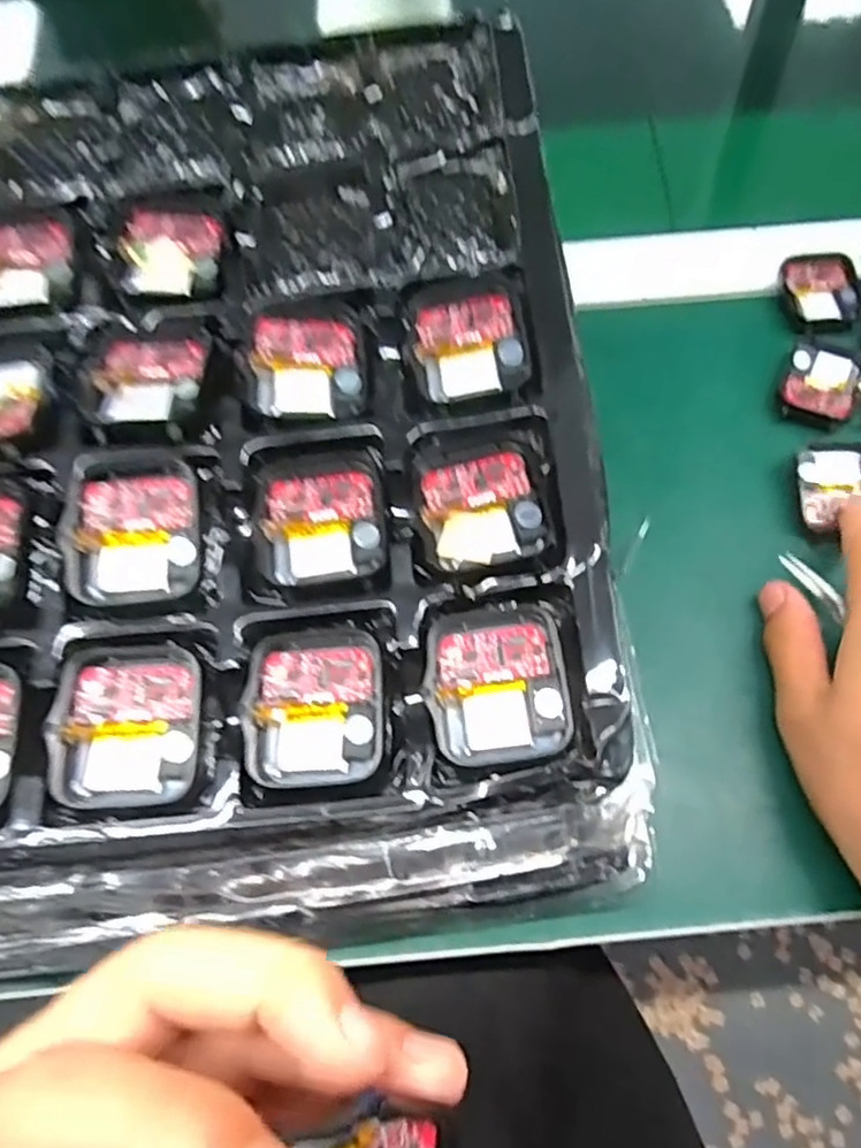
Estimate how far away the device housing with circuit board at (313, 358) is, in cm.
23.5
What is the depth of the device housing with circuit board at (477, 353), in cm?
23.3
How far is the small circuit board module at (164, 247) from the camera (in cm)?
25.4
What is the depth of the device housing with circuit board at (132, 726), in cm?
19.7
